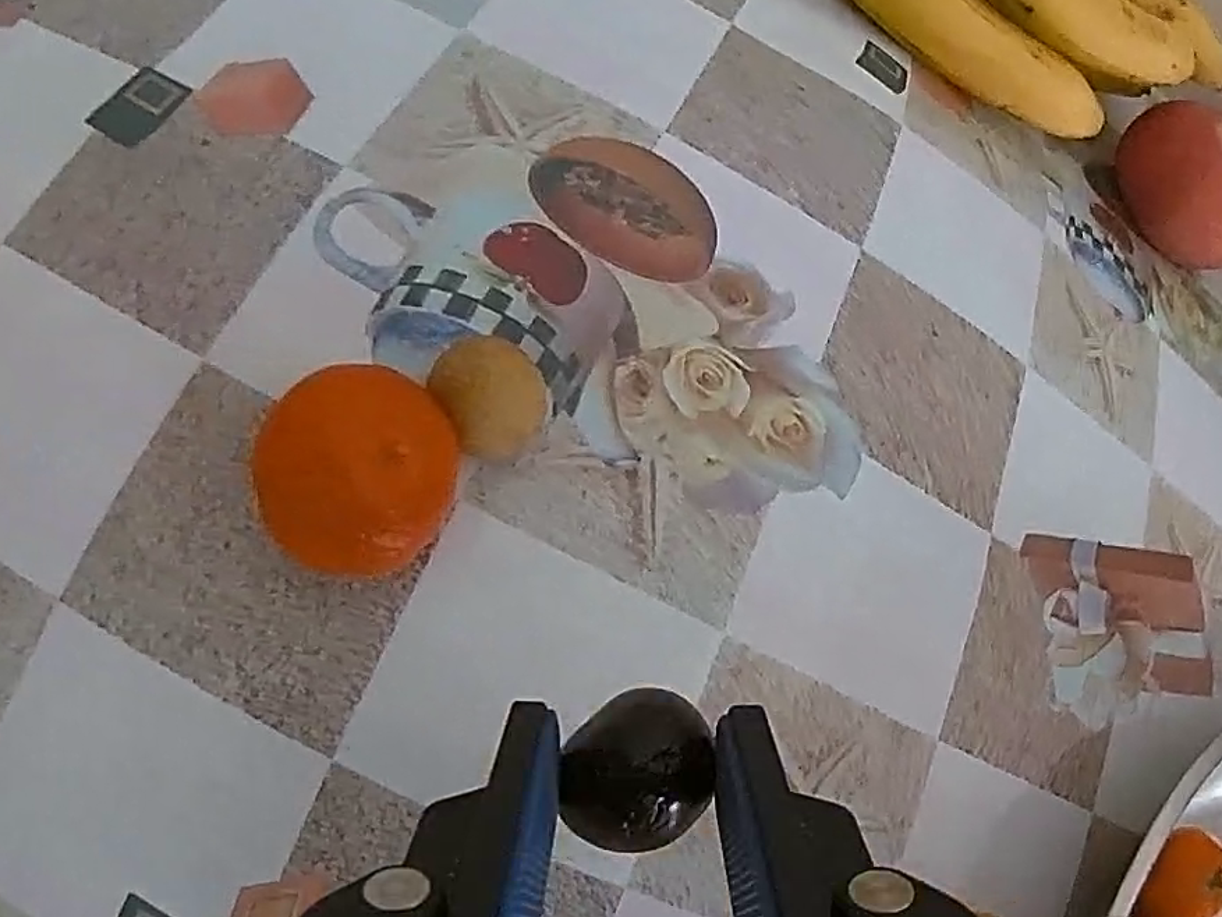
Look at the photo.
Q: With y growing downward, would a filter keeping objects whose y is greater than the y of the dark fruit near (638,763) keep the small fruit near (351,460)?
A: no
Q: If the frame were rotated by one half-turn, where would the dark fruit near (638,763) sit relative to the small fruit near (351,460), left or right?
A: left
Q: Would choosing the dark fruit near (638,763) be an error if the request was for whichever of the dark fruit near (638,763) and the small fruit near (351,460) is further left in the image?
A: yes
